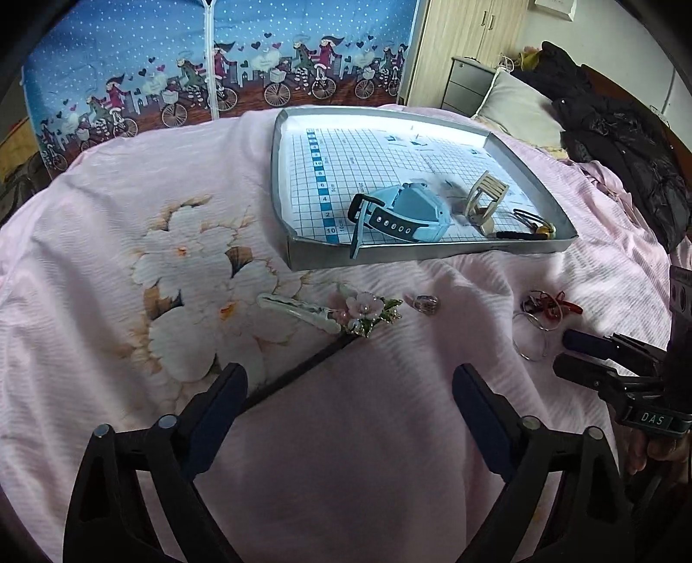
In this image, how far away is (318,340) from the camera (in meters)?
0.160

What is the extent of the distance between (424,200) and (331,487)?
0.668ft

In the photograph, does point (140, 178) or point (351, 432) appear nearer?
point (351, 432)

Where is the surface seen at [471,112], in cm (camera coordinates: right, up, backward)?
(55.8, 81.0, -90.2)

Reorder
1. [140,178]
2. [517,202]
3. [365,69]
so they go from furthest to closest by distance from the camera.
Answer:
[365,69] → [517,202] → [140,178]

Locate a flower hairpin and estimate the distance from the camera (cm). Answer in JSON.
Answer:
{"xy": [368, 310], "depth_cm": 17.7}

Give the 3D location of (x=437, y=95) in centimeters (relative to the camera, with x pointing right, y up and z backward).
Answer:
(43.8, 96.0, -98.7)

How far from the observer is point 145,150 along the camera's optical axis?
10.01 inches

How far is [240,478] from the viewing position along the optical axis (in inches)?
3.91

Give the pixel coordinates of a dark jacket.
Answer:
(627, 143)

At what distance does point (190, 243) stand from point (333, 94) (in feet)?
3.038

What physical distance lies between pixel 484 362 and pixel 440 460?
0.060 m

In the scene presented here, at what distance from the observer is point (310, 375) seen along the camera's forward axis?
14.5 centimetres

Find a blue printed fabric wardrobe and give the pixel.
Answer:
[216, 65]

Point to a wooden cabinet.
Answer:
[467, 43]

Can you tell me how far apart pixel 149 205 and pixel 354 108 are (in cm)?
28.4

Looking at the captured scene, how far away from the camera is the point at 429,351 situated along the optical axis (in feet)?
0.523

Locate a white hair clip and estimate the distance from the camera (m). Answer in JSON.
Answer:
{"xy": [299, 312], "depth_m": 0.169}

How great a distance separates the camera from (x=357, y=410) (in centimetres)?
13.3

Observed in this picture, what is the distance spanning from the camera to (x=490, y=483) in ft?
0.306

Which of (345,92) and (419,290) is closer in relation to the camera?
(419,290)

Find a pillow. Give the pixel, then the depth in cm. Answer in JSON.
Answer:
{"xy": [519, 108], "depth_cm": 57.5}

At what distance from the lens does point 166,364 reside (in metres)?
0.126
